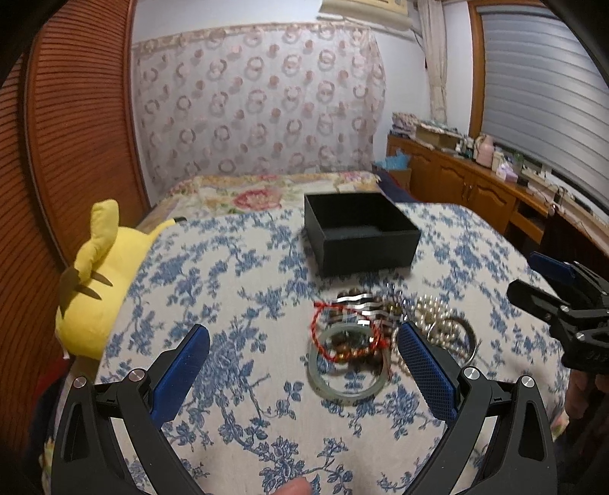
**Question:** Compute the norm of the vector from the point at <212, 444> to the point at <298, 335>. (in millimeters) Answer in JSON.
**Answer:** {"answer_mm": 132}

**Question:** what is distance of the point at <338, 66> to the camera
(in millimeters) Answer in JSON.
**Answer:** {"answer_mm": 1563}

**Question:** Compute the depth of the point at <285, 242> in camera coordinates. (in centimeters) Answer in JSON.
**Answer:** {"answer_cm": 34.4}

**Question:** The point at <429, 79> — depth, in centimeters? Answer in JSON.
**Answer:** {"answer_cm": 149.9}

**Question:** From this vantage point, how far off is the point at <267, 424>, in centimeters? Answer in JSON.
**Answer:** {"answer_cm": 14.9}

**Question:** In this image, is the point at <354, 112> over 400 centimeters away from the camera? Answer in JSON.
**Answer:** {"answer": false}

